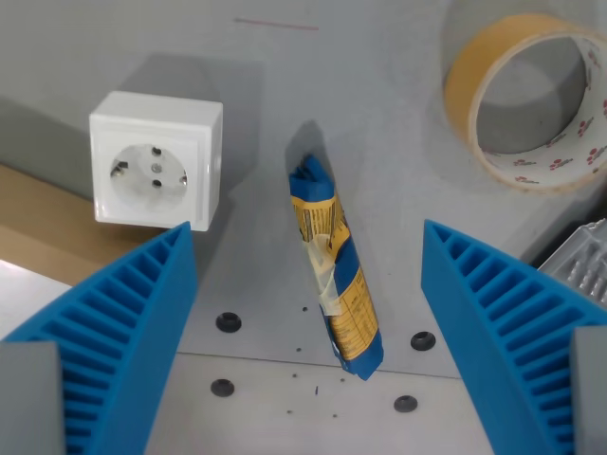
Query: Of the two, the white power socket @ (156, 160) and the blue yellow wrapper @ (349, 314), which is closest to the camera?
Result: The white power socket
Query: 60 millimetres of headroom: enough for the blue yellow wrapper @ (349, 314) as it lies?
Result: Yes
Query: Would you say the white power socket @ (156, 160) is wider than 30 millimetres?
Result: Yes
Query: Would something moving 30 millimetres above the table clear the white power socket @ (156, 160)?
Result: No
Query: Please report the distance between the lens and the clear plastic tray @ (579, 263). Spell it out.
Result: Three hundred sixty-two millimetres
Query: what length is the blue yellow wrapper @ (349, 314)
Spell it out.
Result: One hundred fifty millimetres
